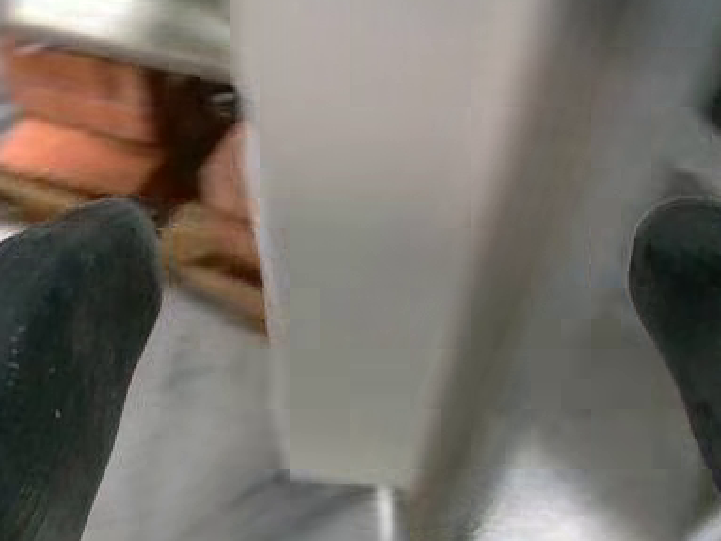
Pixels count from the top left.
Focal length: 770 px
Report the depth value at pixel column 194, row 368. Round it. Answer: Around 87 cm
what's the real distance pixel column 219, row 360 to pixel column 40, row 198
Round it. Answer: Around 29 cm
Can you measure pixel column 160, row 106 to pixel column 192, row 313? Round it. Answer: Around 26 cm
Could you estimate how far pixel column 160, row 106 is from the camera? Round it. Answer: Around 94 cm
